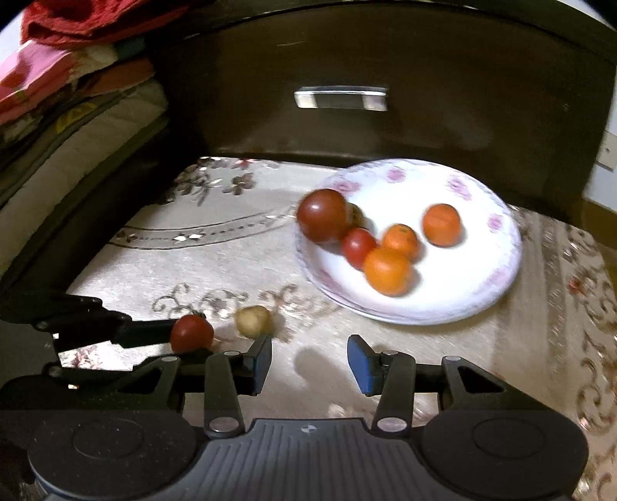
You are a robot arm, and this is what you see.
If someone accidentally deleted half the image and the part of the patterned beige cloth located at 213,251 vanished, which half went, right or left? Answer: left
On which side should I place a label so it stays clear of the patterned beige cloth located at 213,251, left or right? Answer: right
